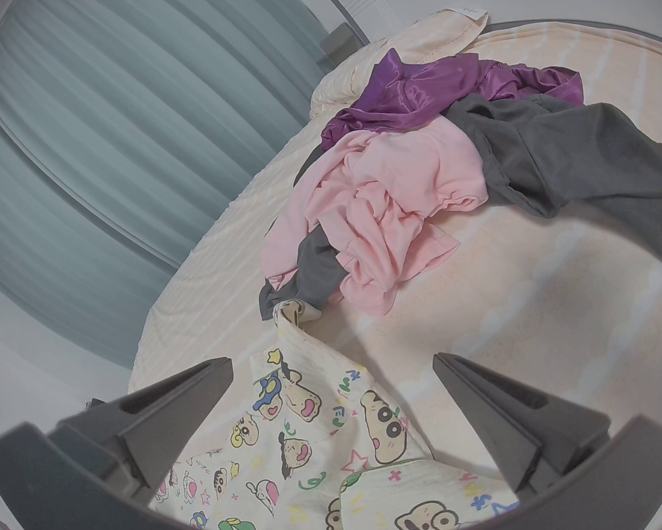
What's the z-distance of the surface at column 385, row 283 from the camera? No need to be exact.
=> 19 cm.
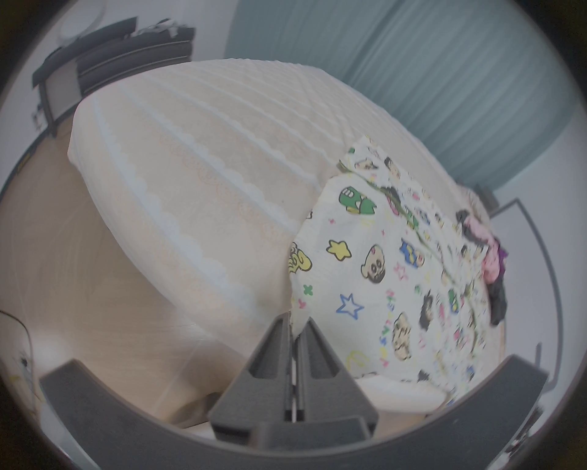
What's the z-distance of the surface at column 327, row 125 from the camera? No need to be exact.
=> 30 cm.
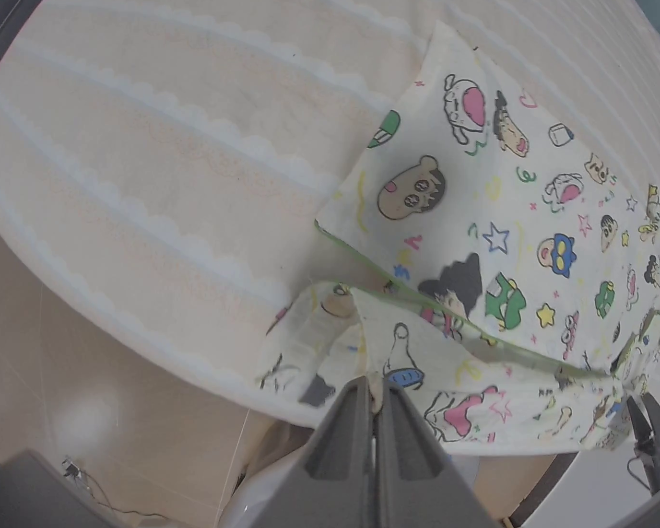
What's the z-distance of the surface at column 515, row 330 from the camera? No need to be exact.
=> 16 cm.
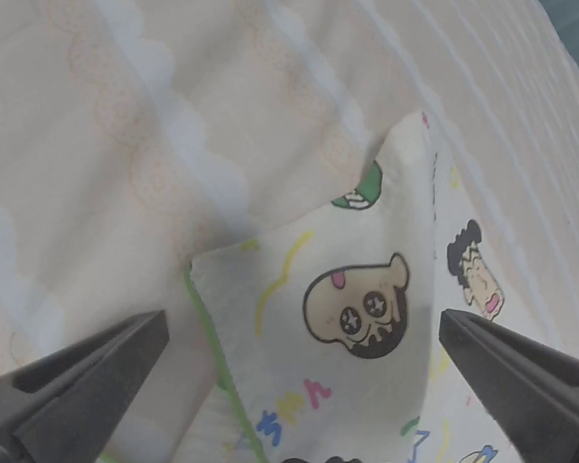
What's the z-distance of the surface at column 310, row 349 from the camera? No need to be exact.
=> 11 cm.
